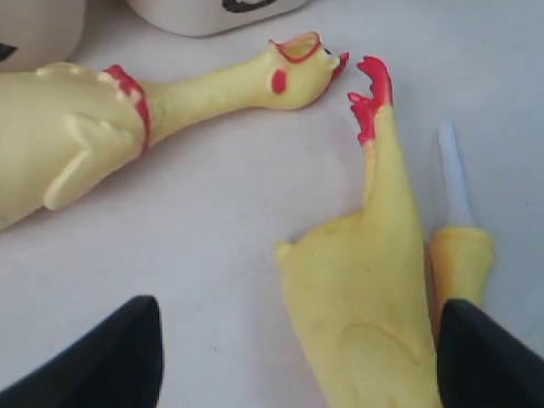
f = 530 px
Looking through the camera, point column 325, row 344 is about 0.257 m away.
The camera is separated from point column 77, row 369 by 0.086 m.
When point column 357, row 79 and point column 508, row 31 are compared by distance to the camera, the closer is point column 357, row 79.
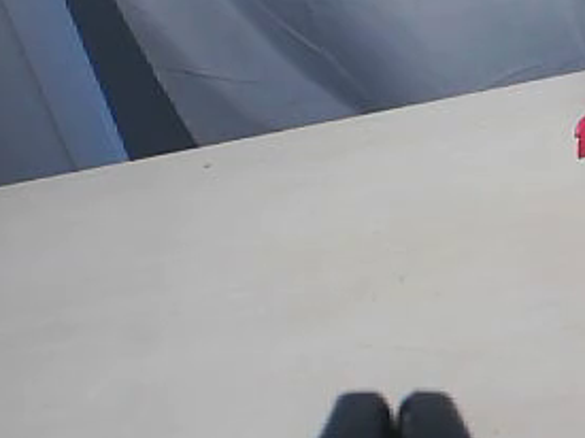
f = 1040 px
Looking through the camera, point column 213, row 94 is about 1.021 m away.
The camera is separated from point column 166, row 30 by 0.989 m.
When point column 552, row 315 and point column 554, row 45 are compared by distance to the camera, the closer is point column 552, row 315.
